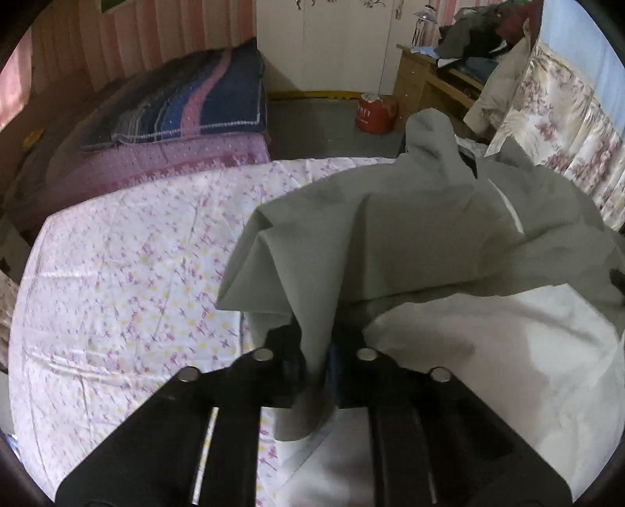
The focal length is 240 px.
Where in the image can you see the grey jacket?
(390, 242)

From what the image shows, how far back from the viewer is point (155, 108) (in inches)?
31.00

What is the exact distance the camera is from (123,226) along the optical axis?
0.17 m

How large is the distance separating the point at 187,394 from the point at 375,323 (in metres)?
0.10

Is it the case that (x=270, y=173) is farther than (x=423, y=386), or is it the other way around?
(x=270, y=173)

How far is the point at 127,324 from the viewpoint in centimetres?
12.2

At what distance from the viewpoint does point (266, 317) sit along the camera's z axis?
0.12 m

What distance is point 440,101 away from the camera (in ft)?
4.12

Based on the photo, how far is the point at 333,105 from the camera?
78.62 inches

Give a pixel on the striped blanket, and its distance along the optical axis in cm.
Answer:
(195, 105), 79.3 cm

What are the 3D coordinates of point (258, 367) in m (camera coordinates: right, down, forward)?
(-0.017, 0.038, 0.070)

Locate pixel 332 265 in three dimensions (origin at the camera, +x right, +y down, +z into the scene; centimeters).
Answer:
(0.9, 0.6, 10.4)

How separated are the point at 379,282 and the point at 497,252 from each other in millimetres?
95

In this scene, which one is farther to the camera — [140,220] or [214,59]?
[214,59]

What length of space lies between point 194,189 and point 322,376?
0.18m

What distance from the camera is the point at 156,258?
0.497 ft

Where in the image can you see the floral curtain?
(566, 137)

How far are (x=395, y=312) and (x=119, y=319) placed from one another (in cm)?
17.9

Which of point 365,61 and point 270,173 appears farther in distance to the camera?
point 365,61

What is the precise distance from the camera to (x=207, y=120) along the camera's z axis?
786 millimetres
